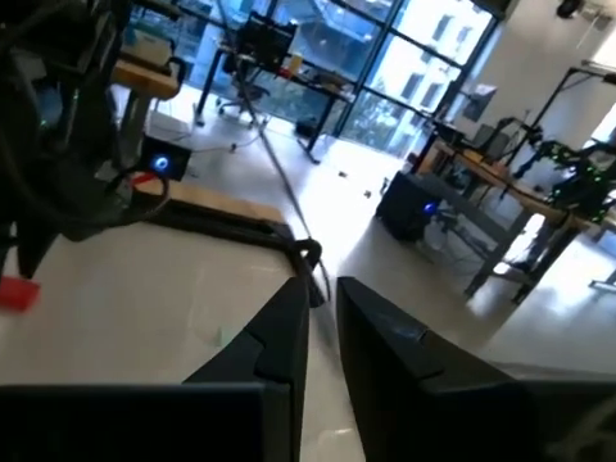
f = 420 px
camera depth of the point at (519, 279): 3251 mm
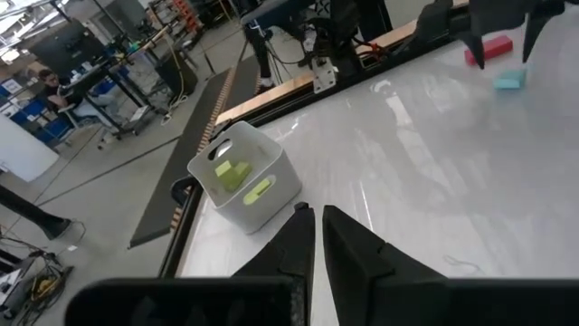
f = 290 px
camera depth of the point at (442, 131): 409 mm
